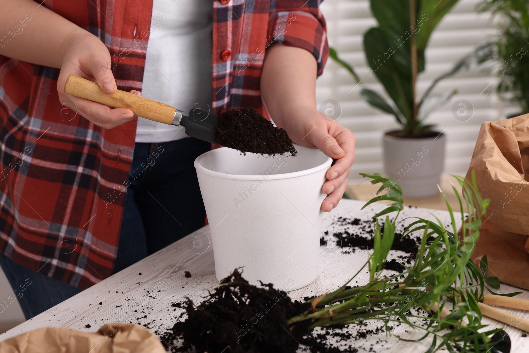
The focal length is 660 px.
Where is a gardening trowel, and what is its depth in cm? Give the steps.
Position in the image: (147, 108)
Opposite edges: (66, 82), (226, 146)
Size in pixels = sqrt((226 - 66)**2 + (146 - 82)**2) = 172 px
Actual size ~ 20.9 cm
Depth = focal length * actual size / size in pixels = 660 * 20.9 / 172 = 80.2 cm
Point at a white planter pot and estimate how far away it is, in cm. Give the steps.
Position in the image: (264, 214)
Opposite edges: (236, 150), (294, 289)
Size in pixels = sqrt((294 - 236)**2 + (289 - 150)**2) = 151 px
Actual size ~ 18.1 cm
Depth = focal length * actual size / size in pixels = 660 * 18.1 / 151 = 79.1 cm
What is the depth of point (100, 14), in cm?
89.4
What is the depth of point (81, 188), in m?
0.985
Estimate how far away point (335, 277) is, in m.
0.836
